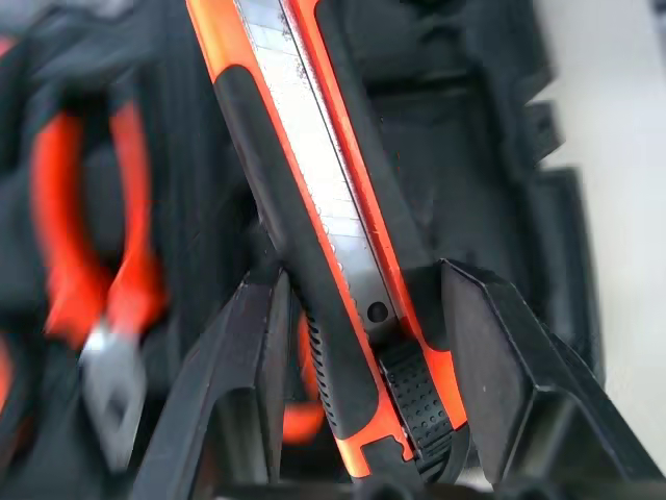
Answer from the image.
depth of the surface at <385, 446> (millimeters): 100
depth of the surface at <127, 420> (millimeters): 149
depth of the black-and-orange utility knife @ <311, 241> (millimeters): 101
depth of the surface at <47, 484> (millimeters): 143
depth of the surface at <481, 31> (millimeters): 168
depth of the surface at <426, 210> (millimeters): 157
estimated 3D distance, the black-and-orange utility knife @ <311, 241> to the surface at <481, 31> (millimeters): 129
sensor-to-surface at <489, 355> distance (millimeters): 73
